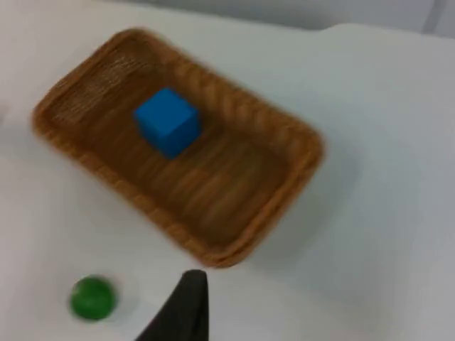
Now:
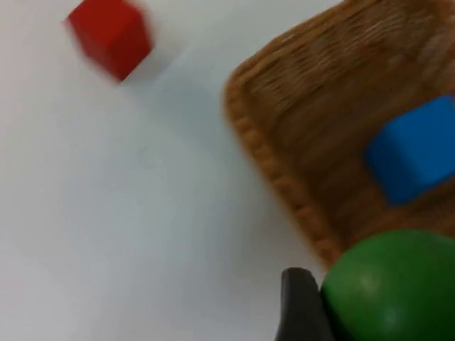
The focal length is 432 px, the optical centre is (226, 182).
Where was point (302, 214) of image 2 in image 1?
[100, 171]
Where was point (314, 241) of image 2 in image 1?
[112, 184]
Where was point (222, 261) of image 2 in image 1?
[73, 227]
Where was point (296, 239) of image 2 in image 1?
[121, 199]
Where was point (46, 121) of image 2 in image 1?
out of view
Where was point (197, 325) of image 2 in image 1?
[62, 271]
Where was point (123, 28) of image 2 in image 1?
out of view
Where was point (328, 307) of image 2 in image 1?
on the gripper
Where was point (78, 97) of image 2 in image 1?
out of view
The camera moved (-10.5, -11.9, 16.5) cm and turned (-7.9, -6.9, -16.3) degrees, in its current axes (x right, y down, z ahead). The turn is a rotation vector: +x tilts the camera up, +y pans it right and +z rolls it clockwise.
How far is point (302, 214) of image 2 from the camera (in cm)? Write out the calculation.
Same point in image 1: (100, 171)
Lens distortion: small
With the camera's turn undone = (100, 171) rotated by (7.9, 6.9, 16.3) degrees = (169, 85)
Disparity in x = 169 - 302 = -133 px
Pixels from centre = 169 - 226 = -57 px
Depth = (focal length * move right - pixels from centre * move ahead) / disparity = (432 * (-10.5) - (-57) * 16.5) / (-133) = (-4536 - (-940.5)) / (-133) = -3595.5 / (-133) = 27.0 cm
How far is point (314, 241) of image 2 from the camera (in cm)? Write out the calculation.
Same point in image 1: (112, 184)
Lens distortion: small
With the camera's turn undone = (112, 184) rotated by (7.9, 6.9, 16.3) degrees = (177, 101)
Disparity in y = 101 - 241 = -140 px
Pixels from centre = 101 - 182 = -81 px
Depth = (focal length * move down - pixels from centre * move ahead) / disparity = (432 * (-11.9) - (-81) * 16.5) / (-140) = (-5140.8 - (-1336.5)) / (-140) = -3804.3 / (-140) = 27.2 cm
